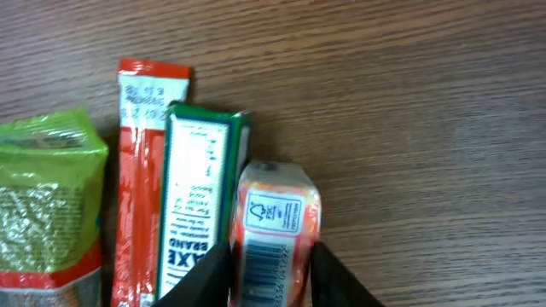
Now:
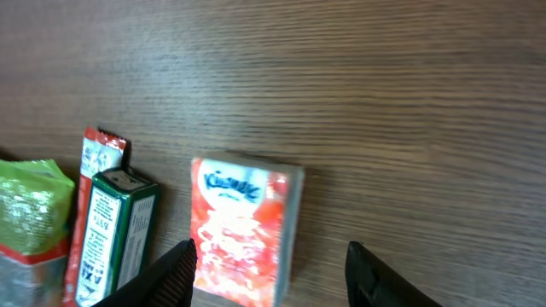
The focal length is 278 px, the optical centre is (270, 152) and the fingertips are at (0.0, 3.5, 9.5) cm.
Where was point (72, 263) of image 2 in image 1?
[122, 269]
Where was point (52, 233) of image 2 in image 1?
[84, 231]
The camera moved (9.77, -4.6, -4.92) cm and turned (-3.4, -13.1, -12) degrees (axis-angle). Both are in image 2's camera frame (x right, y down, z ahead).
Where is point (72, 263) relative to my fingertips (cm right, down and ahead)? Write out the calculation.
Same point in image 1: (122, 269)
Lens distortion: small
Without the rotation = (122, 269) rotated by (3.4, 13.1, 12) degrees = (181, 217)
Parallax in x = 181 − 72 = 109 px
Pixels from centre = 181 − 270 = -89 px
Depth = (focal length × move right − pixels from centre × move ahead) ÷ parallax = (278 × 9.77 − (-89) × (-4.92)) ÷ 109 = (2716.06 − 437.88) ÷ 109 = 2278.18 ÷ 109 = 20.9 cm
Right of the camera ≈ -15.1 cm
Down from the camera ≈ 8.4 cm
Offset = (right, down, depth) − fingertips = (-15.1, 8.4, 20.9) − (0.0, 3.5, 9.5) = (-15.1, 4.9, 11.4) cm
Would closing now pinch that exact spot? no
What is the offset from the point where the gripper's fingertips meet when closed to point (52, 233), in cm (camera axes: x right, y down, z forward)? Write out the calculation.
Same point in image 1: (84, 231)
Lens distortion: small
Without the rotation = (84, 231) rotated by (3.4, 13.1, 12) degrees = (157, 176)
Parallax in x = 157 − 52 = 105 px
Pixels from centre = 157 − 270 = -113 px
Depth = (focal length × move right − pixels from centre × move ahead) ÷ parallax = (278 × 9.77 − (-113) × (-4.92)) ÷ 105 = (2716.06 − 555.96) ÷ 105 = 2160.1 ÷ 105 = 20.6 cm
Right of the camera ≈ -16.4 cm
Down from the camera ≈ 6.1 cm
Offset = (right, down, depth) − fingertips = (-16.4, 6.1, 20.6) − (0.0, 3.5, 9.5) = (-16.4, 2.6, 11.1) cm
Would closing now pinch that exact spot? no
